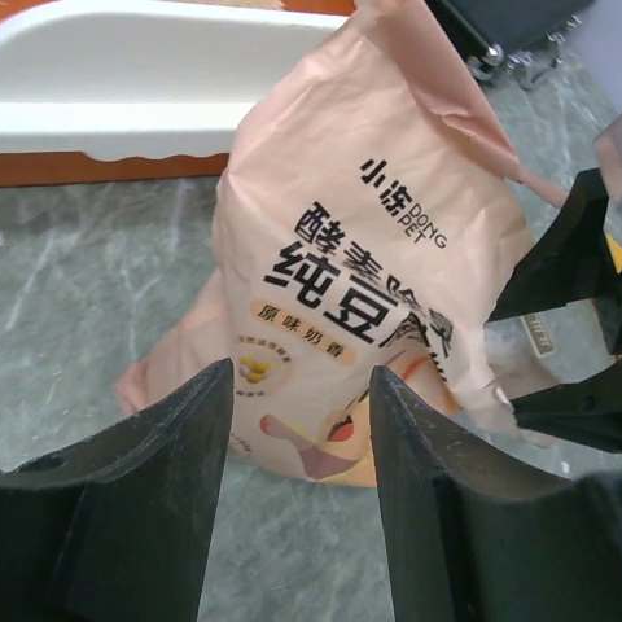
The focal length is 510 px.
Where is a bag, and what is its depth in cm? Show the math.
Position in the image: (372, 236)
Edge pixels: (286, 475), (473, 80)
Apparent size = sqrt((473 - 286)^2 + (475 - 80)^2) = 437 px
True size ≈ 22.6 cm
Depth = focal length * true size / apparent size = 510 * 22.6 / 437 = 26.4 cm
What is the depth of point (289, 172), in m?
0.21
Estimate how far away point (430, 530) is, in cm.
6.8
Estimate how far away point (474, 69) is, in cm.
56.9
